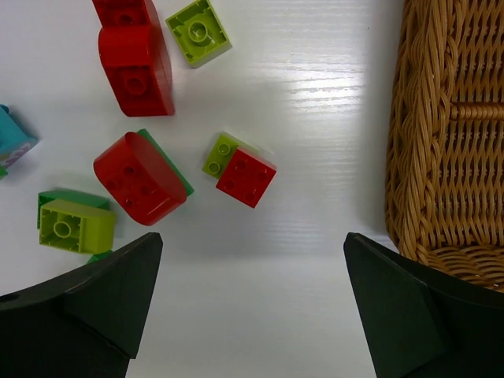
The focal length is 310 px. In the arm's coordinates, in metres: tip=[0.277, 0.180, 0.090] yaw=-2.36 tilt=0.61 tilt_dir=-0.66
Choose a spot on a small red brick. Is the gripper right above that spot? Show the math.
Small red brick: at (246, 178)
Where the gripper would land: (261, 199)
Error right in the image ≈ -0.009 m
Error up in the image ≈ 0.015 m
Image right, in the arm's axes = (cos(yaw), sin(yaw)) = (cos(-2.36), sin(-2.36)) = (-0.710, -0.704)
Image up, in the arm's axes = (-sin(yaw), cos(yaw)) = (0.704, -0.710)
Move = error right × image right + error up × image up = -0.009 × (-0.710, -0.704) + 0.015 × (0.704, -0.710) = (0.017, -0.004) m
Goal = tip + move = (0.277, 0.180) + (0.017, -0.004) = (0.294, 0.176) m
Length of the move = √(0.017² + (-0.004)²) = 0.017 m
Lined up (within 0.02 m)? 0.017 < 0.02, so yes
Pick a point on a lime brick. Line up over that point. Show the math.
Lime brick: at (220, 155)
Where the gripper would land: (261, 199)
Error right in the image ≈ -0.031 m
Error up in the image ≈ 0.027 m
Image right, in the arm's axes = (cos(yaw), sin(yaw)) = (cos(-2.36), sin(-2.36)) = (-0.710, -0.704)
Image up, in the arm's axes = (-sin(yaw), cos(yaw)) = (0.704, -0.710)
Move = error right × image right + error up × image up = -0.031 × (-0.710, -0.704) + 0.027 × (0.704, -0.710) = (0.041, 0.003) m
Goal = tip + move = (0.277, 0.180) + (0.041, 0.003) = (0.318, 0.183) m
Length of the move = √(0.041² + 0.003²) = 0.041 m
Already lined up (within 0.02 m)? 0.041 ≥ 0.02, so no
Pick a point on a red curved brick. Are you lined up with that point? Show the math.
Red curved brick: at (138, 177)
Where the gripper would land: (261, 199)
Error right in the image ≈ -0.080 m
Error up in the image ≈ 0.017 m
Image right, in the arm's axes = (cos(yaw), sin(yaw)) = (cos(-2.36), sin(-2.36)) = (-0.710, -0.704)
Image up, in the arm's axes = (-sin(yaw), cos(yaw)) = (0.704, -0.710)
Move = error right × image right + error up × image up = -0.080 × (-0.710, -0.704) + 0.017 × (0.704, -0.710) = (0.069, 0.044) m
Goal = tip + move = (0.277, 0.180) + (0.069, 0.044) = (0.346, 0.224) m
Length of the move = √(0.069² + 0.044²) = 0.082 m
Lined up (within 0.02 m)? 0.082 ≥ 0.02, so no
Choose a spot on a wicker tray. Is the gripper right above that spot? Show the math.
Wicker tray: at (417, 157)
Where the gripper would land: (261, 199)
Error right in the image ≈ 0.093 m
Error up in the image ≈ 0.033 m
Image right, in the arm's axes = (cos(yaw), sin(yaw)) = (cos(-2.36), sin(-2.36)) = (-0.710, -0.704)
Image up, in the arm's axes = (-sin(yaw), cos(yaw)) = (0.704, -0.710)
Move = error right × image right + error up × image up = 0.093 × (-0.710, -0.704) + 0.033 × (0.704, -0.710) = (-0.043, -0.089) m
Goal = tip + move = (0.277, 0.180) + (-0.043, -0.089) = (0.234, 0.091) m
Length of the move = √((-0.043)² + (-0.089)²) = 0.099 m
Lined up (within 0.02 m)? 0.099 ≥ 0.02, so no
